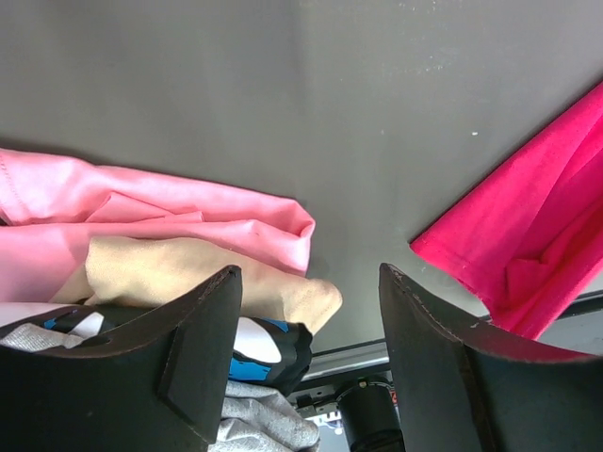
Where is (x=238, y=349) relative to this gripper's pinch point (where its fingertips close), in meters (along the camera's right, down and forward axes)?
(-0.041, 0.054, 0.069)

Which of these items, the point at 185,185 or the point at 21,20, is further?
the point at 185,185

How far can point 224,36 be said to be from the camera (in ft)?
0.612

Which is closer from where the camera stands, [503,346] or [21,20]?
[503,346]

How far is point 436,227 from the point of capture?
0.975 feet

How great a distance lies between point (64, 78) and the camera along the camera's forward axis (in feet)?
0.605

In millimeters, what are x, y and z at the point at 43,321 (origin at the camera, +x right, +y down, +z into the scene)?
(-138, 50, 192)

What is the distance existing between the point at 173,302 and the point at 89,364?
0.174ft

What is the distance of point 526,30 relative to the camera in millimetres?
215

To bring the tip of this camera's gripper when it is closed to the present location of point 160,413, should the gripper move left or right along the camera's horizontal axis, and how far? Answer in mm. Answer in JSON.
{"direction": "left", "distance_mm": 30}

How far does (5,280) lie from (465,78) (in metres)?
0.314

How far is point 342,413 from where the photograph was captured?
1.339ft

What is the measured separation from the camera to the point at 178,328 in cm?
8.4

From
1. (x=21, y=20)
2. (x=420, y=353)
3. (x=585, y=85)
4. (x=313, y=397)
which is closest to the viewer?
(x=420, y=353)

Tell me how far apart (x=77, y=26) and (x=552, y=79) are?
27.8 cm

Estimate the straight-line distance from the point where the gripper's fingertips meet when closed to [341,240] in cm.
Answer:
14.5

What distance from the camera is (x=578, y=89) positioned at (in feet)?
0.809

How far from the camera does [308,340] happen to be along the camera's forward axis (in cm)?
22.8

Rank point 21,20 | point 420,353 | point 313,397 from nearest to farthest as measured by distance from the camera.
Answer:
point 420,353 → point 21,20 → point 313,397

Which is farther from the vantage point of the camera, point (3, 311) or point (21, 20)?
point (3, 311)

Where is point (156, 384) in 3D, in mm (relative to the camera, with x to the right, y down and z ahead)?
(-29, 30, 70)

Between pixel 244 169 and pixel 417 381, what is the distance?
0.175 m

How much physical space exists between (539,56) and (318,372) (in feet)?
1.148

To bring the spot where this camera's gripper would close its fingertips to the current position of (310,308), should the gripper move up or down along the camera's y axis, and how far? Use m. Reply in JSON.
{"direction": "down", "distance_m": 0.040}

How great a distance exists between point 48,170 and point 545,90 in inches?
12.18

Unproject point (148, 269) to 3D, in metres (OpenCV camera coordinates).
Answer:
(-0.087, 0.024, 0.202)

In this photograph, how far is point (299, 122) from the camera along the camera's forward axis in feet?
0.734
